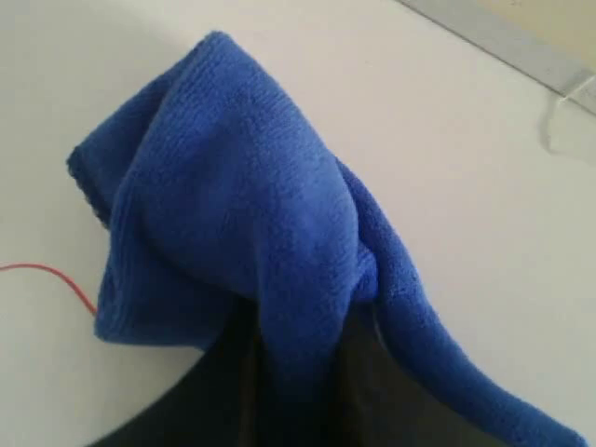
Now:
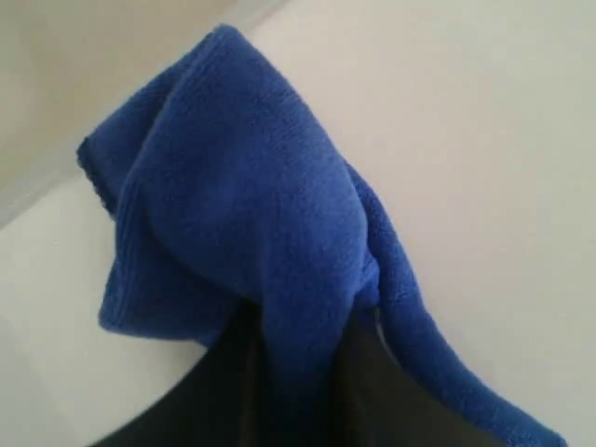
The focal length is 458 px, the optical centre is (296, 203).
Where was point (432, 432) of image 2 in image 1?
on the gripper
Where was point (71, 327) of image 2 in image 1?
out of view
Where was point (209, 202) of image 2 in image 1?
moved
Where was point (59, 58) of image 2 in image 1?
out of view
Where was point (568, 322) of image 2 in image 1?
[67, 123]
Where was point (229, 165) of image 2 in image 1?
moved
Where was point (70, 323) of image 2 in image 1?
out of view
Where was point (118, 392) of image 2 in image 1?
out of view
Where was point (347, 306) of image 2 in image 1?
on the gripper
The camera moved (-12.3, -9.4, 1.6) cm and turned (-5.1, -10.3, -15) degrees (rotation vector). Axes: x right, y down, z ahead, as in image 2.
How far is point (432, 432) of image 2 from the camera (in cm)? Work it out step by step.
Match in image 1: it moves with the camera, so can't triangulate
Depth by eye ≈ 6.5 cm
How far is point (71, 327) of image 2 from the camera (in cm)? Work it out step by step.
Match in image 1: out of view, so can't triangulate
Depth by eye ≈ 16.0 cm
